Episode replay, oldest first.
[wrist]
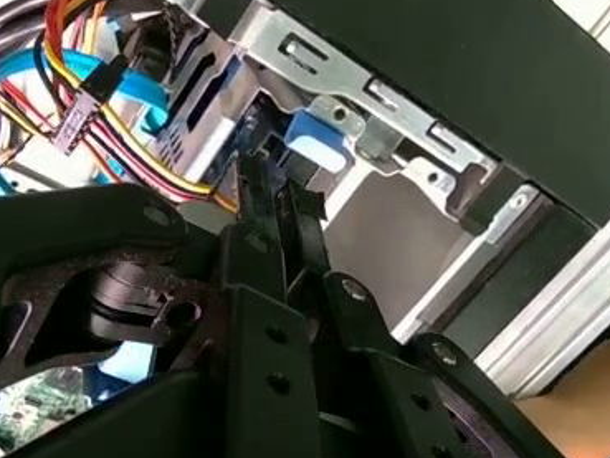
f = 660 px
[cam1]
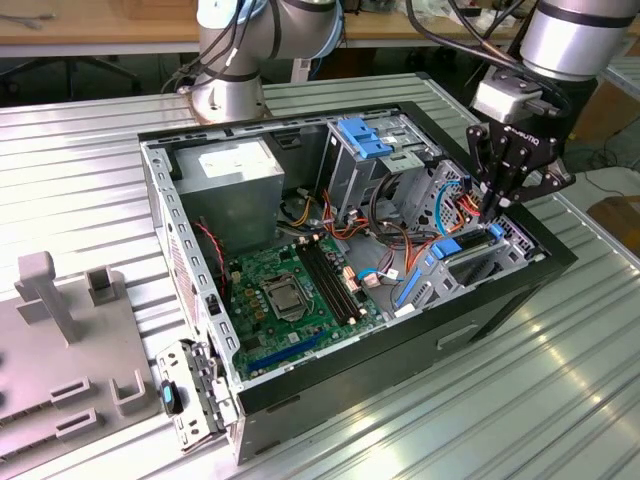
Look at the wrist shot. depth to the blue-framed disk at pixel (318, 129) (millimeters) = 177
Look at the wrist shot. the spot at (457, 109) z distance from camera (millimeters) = 169
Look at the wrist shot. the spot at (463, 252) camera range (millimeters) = 201
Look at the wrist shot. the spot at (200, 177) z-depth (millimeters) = 189
